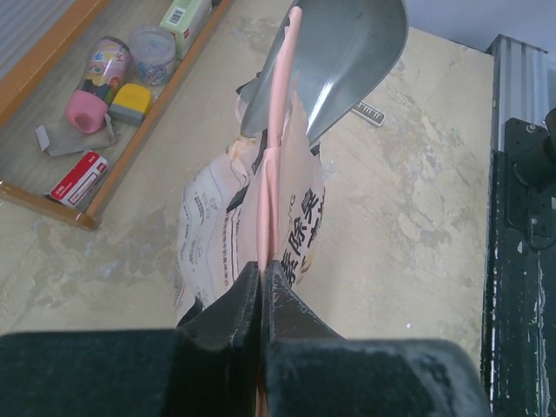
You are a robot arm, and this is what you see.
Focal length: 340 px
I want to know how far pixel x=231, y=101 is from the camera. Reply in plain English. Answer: About 49.9 cm.
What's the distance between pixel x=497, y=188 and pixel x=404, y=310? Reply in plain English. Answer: Somewhere around 25.0 cm.
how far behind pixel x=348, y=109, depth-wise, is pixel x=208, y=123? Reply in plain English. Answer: The gap is 22.8 cm.
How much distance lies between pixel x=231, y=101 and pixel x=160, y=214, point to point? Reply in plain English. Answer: About 20.0 cm.
